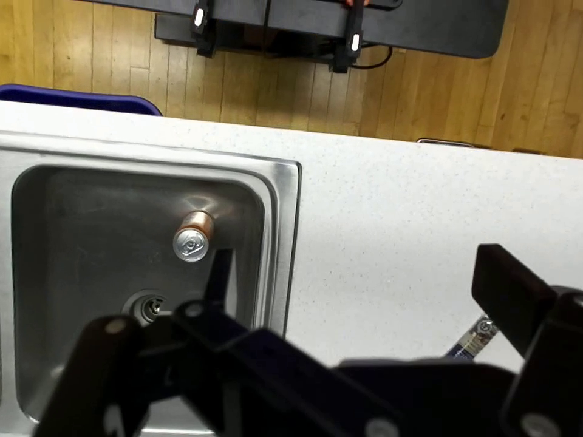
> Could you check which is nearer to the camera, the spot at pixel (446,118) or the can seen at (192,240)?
The can seen at (192,240), I think.
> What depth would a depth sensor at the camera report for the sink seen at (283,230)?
The depth is 659mm.
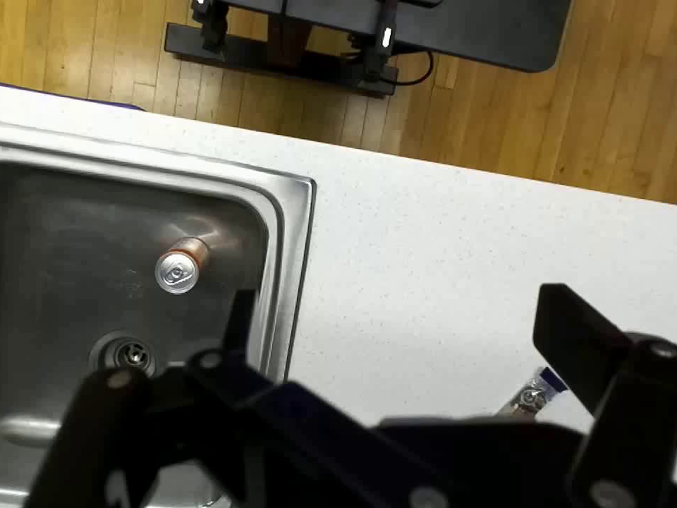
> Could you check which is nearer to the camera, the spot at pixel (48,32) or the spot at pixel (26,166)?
The spot at pixel (26,166), I think.
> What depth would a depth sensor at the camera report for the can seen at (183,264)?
The depth is 654mm.
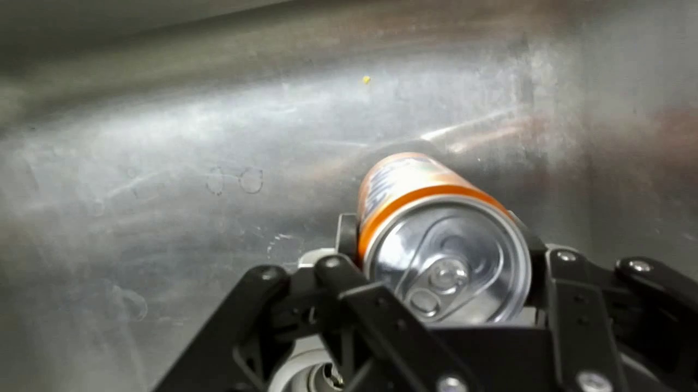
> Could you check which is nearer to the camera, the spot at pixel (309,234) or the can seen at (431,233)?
The can seen at (431,233), I think.
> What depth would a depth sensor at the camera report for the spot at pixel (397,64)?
The depth is 219mm.
